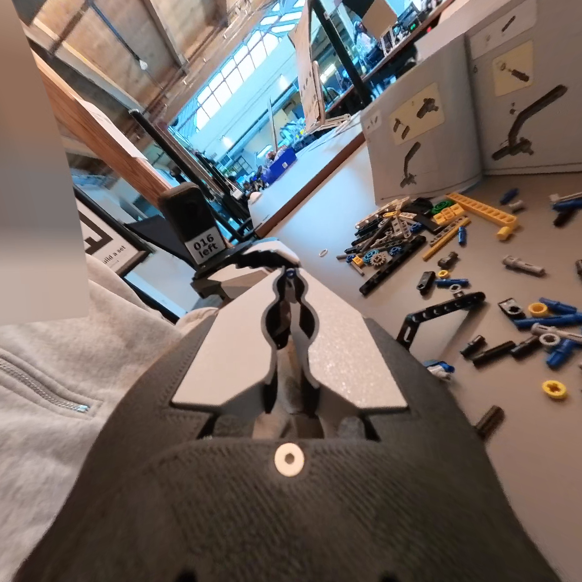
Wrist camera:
What's the depth to the bent black beam at pixel (441, 312)?
a: 8.5 cm b: 4.3 cm c: 16.8 cm
c: 16.8 cm

What's the depth to the spot at (192, 308)?
a: 628.0 cm b: 913.3 cm c: 1328.4 cm d: 431.8 cm
d: 431.8 cm

Say which is more distant from the camera: the spot at (207, 184) or the spot at (280, 26).
a: the spot at (207, 184) b: the spot at (280, 26)
b: the spot at (280, 26)

Estimate depth: the spot at (551, 17).
a: 16.2 cm b: 10.3 cm
a: 16.2 cm

What is the distance between the camera and the spot at (138, 74)?
a: 113.2 cm b: 431.0 cm c: 220.9 cm
b: 431.0 cm

What's the camera's distance to the spot at (467, 158)?
a: 39.2 cm b: 25.1 cm
b: 25.1 cm

What depth does the camera see the spot at (91, 349) at?
a: 31.3 cm b: 22.0 cm
b: 22.0 cm

